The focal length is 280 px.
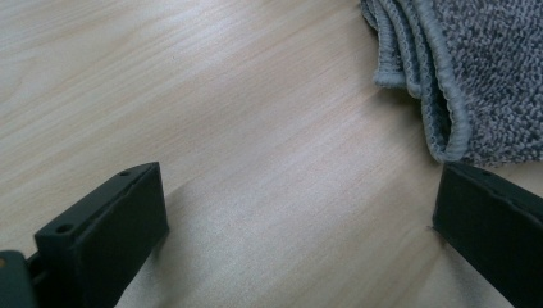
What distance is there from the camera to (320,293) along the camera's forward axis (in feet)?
0.291

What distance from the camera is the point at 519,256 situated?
0.060m

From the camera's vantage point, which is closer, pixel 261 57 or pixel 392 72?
pixel 392 72

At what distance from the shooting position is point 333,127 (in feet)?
0.379

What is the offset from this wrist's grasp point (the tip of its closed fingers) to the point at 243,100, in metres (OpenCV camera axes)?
(-0.022, -0.031, 0.008)

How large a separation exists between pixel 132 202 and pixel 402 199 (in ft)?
0.294

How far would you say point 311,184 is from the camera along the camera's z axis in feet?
0.343

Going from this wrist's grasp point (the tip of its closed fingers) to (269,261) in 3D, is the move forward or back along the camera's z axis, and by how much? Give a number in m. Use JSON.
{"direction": "back", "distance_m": 0.021}

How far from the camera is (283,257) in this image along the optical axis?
9.3 centimetres

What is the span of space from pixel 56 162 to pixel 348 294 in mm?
118

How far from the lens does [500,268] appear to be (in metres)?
0.065

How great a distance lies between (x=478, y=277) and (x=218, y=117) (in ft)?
0.360

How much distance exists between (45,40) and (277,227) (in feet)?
0.483

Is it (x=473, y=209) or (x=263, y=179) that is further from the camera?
(x=263, y=179)

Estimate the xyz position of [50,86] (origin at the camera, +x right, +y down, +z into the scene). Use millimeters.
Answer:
(-100, -31, 125)

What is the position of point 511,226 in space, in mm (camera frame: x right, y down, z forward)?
(53, 16, 61)

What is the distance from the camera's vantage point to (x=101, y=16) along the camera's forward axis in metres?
0.146

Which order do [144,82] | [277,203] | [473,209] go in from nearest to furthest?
[473,209] < [277,203] < [144,82]

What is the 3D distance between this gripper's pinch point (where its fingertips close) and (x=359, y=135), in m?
0.030

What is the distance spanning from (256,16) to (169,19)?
0.046 m

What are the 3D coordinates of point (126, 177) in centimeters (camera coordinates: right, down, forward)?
(-3.9, 0.6, 7.4)

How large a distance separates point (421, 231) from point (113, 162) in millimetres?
118

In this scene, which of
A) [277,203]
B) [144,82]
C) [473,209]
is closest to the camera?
[473,209]

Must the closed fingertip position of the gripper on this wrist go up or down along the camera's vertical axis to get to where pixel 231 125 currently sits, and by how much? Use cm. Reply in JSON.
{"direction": "up", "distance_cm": 2.0}

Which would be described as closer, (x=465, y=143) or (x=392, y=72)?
(x=465, y=143)

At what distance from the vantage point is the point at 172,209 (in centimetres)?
10.0

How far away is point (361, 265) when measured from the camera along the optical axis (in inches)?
3.63
